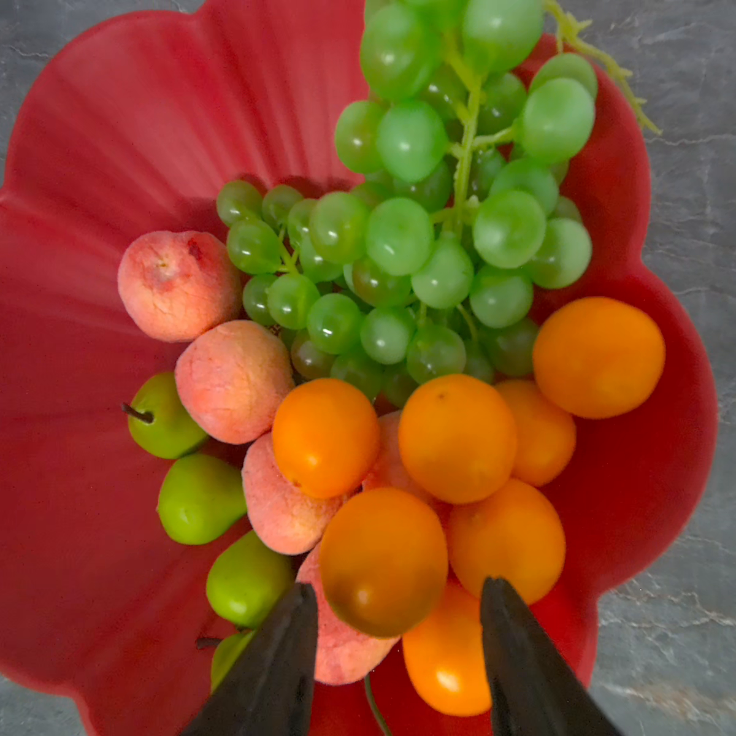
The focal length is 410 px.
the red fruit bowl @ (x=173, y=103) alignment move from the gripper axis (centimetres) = left by 9 / up by 10
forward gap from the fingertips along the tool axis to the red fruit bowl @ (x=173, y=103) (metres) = 0.12
